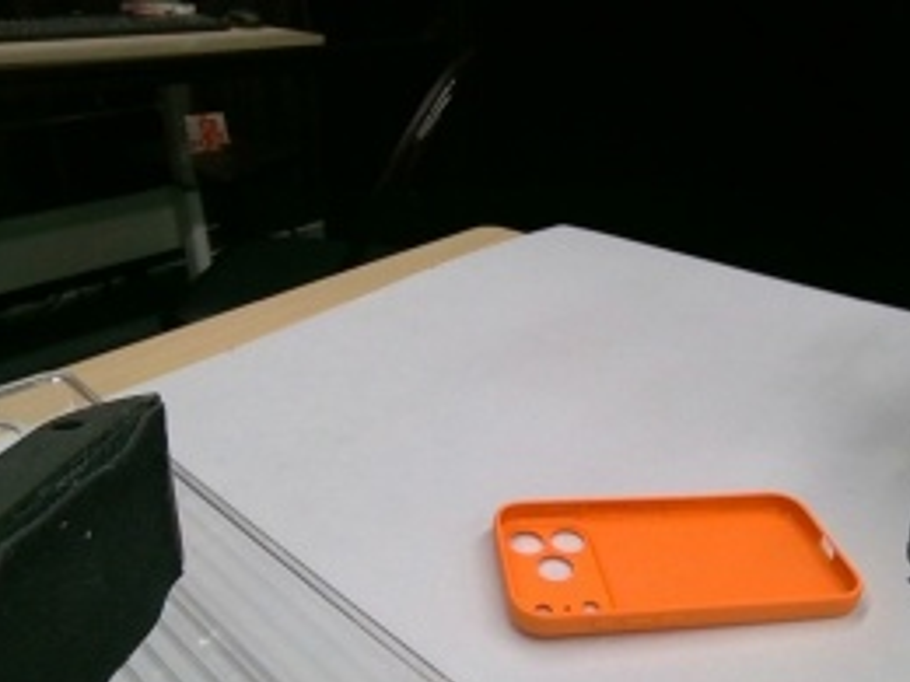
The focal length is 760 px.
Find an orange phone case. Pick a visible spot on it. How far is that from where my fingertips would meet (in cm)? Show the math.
Where the fingertips would meet: pixel (565, 463), depth: about 11.2 cm
Orange phone case: pixel (691, 561), depth: about 34.2 cm
Ahead = object depth - fingertip depth = 34.2 - 11.2 = 23.0 cm
Right of the fingertips: about 7.9 cm
Down from the fingertips: about 5.8 cm
Straight-line distance = sqrt(ahead^2 + right^2 + down^2) = sqrt(23.0^2 + 7.9^2 + 5.8^2) = 25.0 cm
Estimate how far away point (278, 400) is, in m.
0.456
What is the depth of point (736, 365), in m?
0.516
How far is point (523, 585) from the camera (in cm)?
32.5
